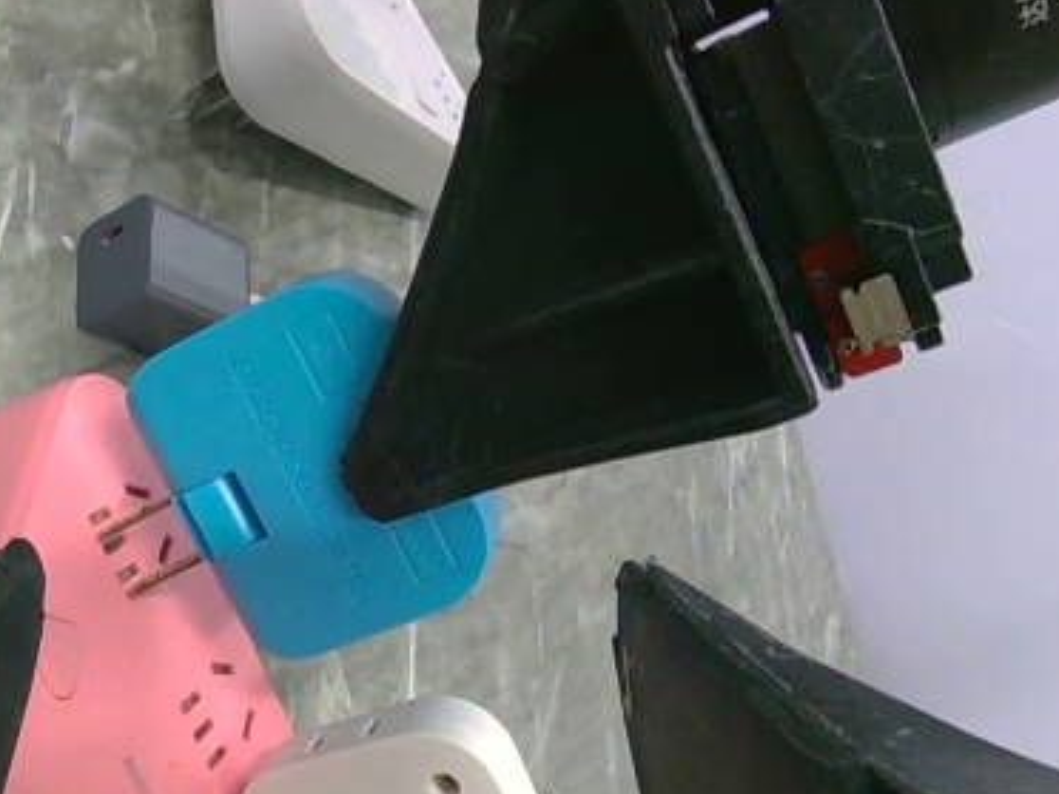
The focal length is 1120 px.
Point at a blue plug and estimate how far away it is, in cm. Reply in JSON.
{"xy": [249, 405], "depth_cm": 20.1}
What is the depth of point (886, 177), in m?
0.13
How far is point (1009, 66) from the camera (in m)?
0.14
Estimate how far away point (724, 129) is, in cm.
14.3
